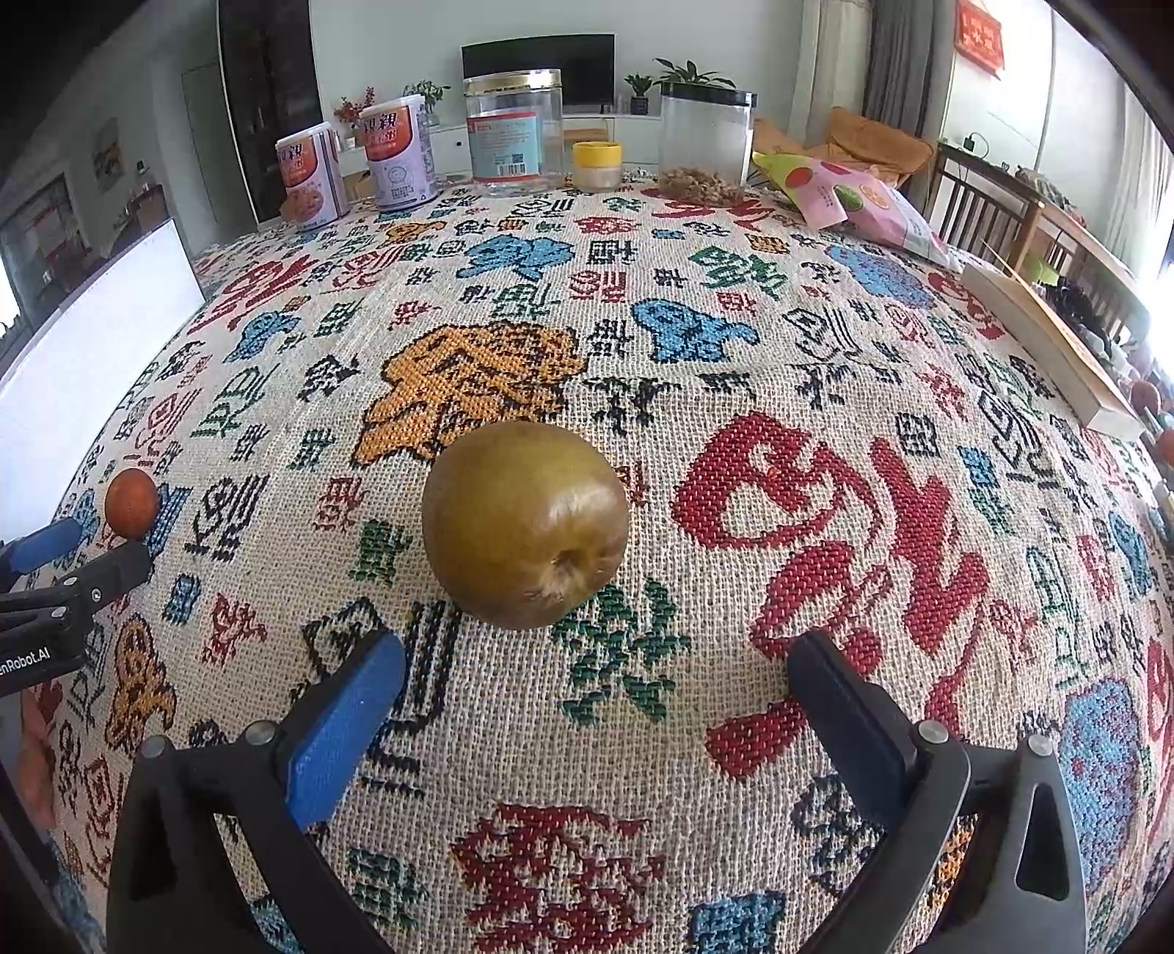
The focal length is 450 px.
1. Can you estimate how far the brown-green pear-like fruit at pixel [525, 525] is from the snack bag at pixel [852, 199]? Answer in a sentence.
The snack bag and the brown-green pear-like fruit sit about 397 millimeters from each other.
2. The brown-green pear-like fruit: how wide? Answer in a sentence.
To fit around the brown-green pear-like fruit, the fingers should spread 46 millimeters.
3. From where this photo was taken, how far away is the snack bag? Answer in a sentence.
Along the camera's viewing axis, the snack bag is 271 millimeters out.
4. Range to the brown-green pear-like fruit? Answer in a sentence.
In camera coordinates, the brown-green pear-like fruit has a depth of 87 millimeters.
